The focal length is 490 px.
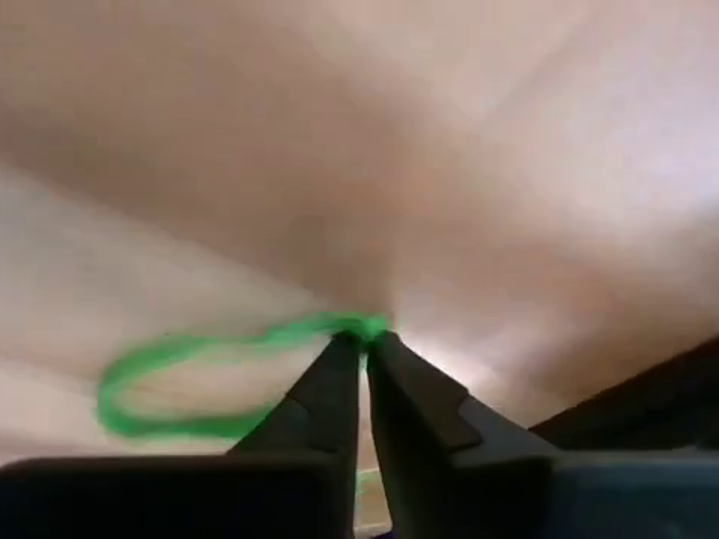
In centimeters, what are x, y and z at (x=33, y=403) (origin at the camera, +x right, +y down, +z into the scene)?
(-7.6, 3.1, 10.7)

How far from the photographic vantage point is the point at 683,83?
74 mm

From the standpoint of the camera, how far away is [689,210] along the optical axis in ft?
0.31

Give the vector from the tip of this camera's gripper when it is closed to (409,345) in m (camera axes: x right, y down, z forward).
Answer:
(0.009, -0.002, 0.002)

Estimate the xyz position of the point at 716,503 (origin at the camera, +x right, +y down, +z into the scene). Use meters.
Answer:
(0.027, 0.018, 0.039)

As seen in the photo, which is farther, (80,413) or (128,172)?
(80,413)

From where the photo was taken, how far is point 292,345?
0.342ft

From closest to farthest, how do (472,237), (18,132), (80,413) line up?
(18,132)
(472,237)
(80,413)

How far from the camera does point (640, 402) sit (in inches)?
5.34

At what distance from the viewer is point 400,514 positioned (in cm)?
8.0

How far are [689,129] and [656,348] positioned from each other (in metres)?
0.07

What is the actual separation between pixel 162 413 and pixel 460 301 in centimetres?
7.6

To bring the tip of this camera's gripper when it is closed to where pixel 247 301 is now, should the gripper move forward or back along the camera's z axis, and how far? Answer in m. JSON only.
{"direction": "back", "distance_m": 0.017}

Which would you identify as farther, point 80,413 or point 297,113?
point 80,413

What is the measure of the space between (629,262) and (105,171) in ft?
0.32

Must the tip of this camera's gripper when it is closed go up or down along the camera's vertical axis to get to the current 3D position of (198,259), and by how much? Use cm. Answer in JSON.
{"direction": "up", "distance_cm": 2.1}

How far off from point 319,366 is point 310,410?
1.8cm

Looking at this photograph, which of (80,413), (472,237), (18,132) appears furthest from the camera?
(80,413)

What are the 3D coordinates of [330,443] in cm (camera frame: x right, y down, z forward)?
(-0.4, 2.2, 6.0)

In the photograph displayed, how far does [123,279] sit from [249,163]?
3.3 centimetres

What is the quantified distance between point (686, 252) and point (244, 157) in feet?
0.29

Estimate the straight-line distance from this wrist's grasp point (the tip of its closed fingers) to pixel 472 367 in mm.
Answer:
29

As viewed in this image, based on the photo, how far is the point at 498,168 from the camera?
7.9 cm

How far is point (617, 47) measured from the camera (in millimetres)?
68

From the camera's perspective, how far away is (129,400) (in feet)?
0.36

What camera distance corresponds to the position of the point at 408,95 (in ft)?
0.22

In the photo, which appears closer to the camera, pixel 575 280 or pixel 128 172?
pixel 128 172
